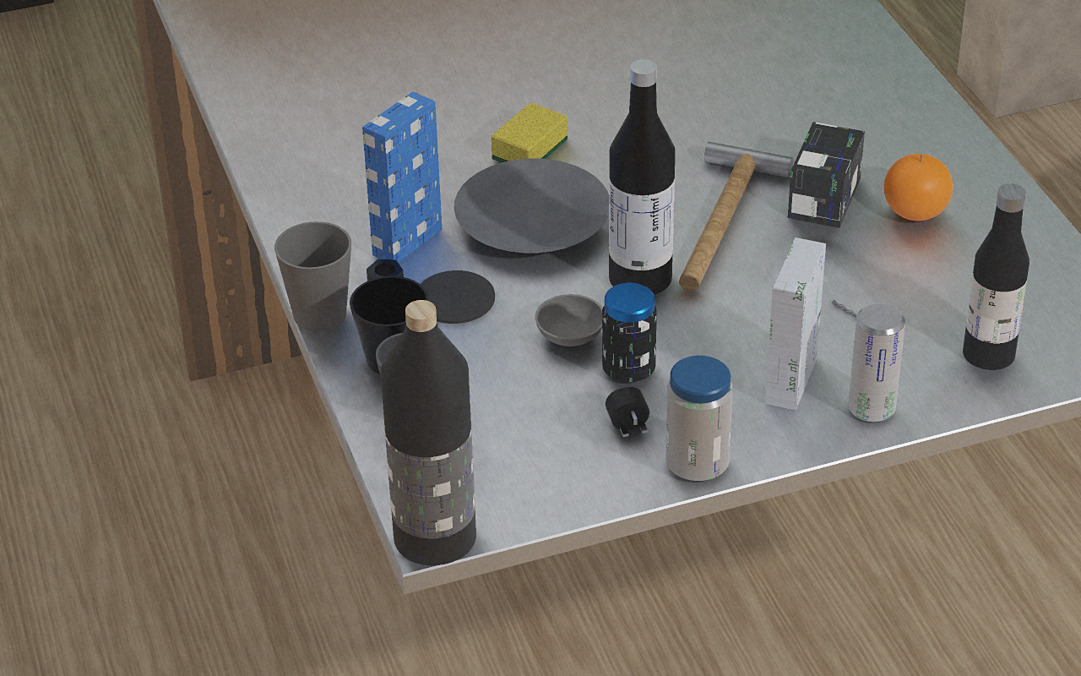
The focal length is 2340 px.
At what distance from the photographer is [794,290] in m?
2.52

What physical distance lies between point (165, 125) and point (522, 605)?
93.2 cm

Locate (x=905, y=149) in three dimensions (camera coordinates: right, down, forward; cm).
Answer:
(46.9, -24.1, 300.2)

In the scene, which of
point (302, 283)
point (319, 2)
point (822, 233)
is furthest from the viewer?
point (319, 2)

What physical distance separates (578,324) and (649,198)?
17.2cm

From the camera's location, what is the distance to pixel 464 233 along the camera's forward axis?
2883mm

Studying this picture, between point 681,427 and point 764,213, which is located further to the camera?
point 764,213

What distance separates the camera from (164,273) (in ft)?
13.85

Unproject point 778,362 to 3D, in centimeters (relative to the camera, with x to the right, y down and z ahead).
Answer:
(26.3, 2.7, 258.8)

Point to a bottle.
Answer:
[642, 190]

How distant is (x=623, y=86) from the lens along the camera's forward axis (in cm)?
312.2

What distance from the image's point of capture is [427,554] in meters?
2.44

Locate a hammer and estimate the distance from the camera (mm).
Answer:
[728, 200], 2884 mm

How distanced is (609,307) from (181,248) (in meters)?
1.38

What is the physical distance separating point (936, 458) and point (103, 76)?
1910mm

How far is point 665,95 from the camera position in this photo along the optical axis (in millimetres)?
3105

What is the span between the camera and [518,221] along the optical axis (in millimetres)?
2893

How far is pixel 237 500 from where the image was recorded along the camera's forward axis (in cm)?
377.0

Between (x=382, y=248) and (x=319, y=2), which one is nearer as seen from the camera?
(x=382, y=248)
